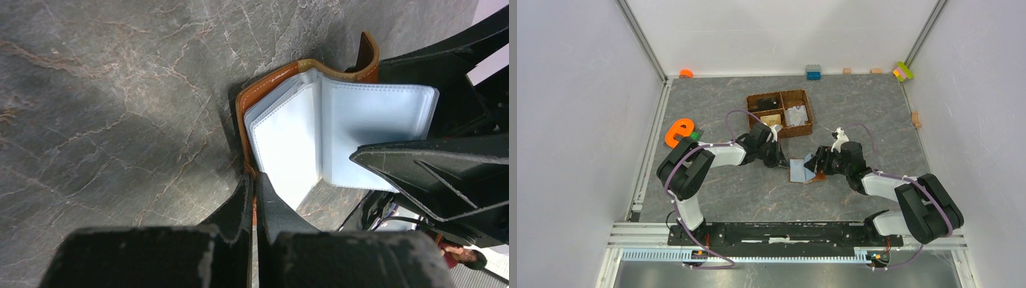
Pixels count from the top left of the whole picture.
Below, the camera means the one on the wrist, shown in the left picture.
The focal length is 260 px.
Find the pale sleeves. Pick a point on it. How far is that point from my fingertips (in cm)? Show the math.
Where the fingertips would meet: at (255, 177), depth ≈ 14.9 cm
Pale sleeves: at (300, 132), depth ≈ 15.3 cm
Ahead = object depth - fingertip depth = 15.3 - 14.9 = 0.4 cm
Right of the fingertips ≈ 2.6 cm
Down from the fingertips ≈ -2.6 cm
Straight-line distance = √(ahead² + right² + down²) = √(0.4² + 2.6² + (-2.6)²) = 3.7 cm
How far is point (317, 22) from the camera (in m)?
0.166
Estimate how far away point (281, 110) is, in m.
0.138
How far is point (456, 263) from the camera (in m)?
2.936
